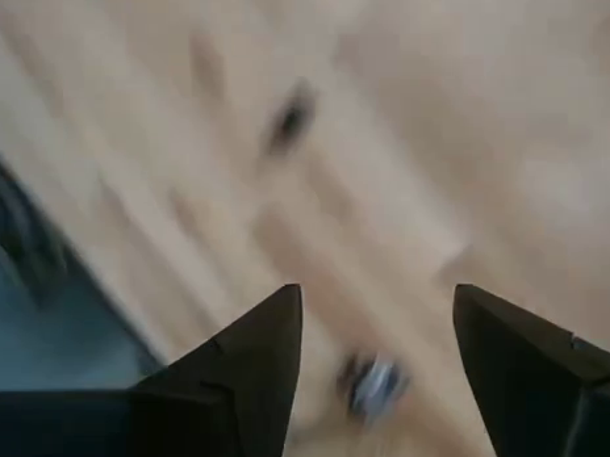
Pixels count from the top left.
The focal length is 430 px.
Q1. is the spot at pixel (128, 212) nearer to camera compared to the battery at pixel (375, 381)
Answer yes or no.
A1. no

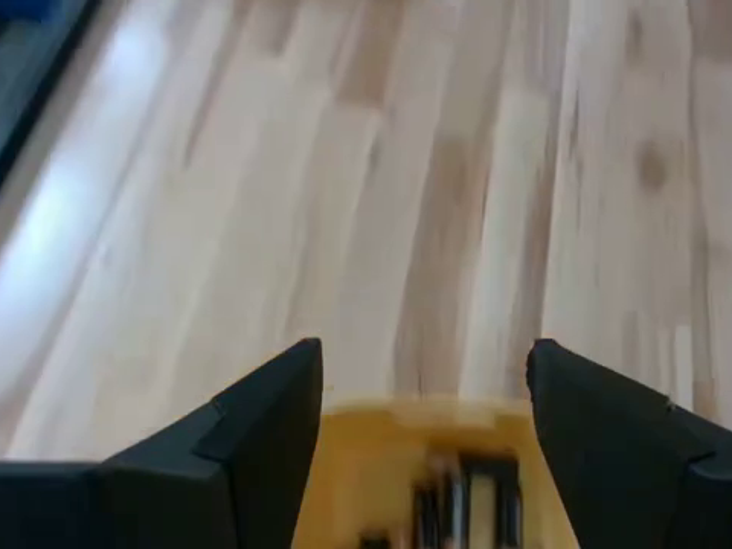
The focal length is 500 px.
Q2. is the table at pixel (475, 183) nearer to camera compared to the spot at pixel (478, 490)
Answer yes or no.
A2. no

